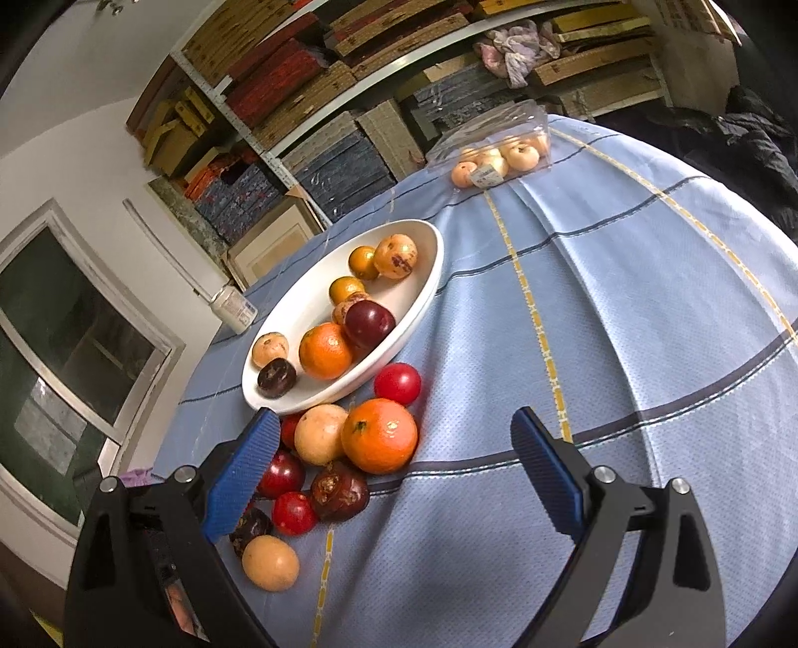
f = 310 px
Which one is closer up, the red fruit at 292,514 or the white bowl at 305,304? The red fruit
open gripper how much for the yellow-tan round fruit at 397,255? Roughly 41 millimeters
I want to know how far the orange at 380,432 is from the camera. Roughly 160 millimeters
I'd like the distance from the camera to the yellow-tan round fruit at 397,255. Roughly 283 millimeters
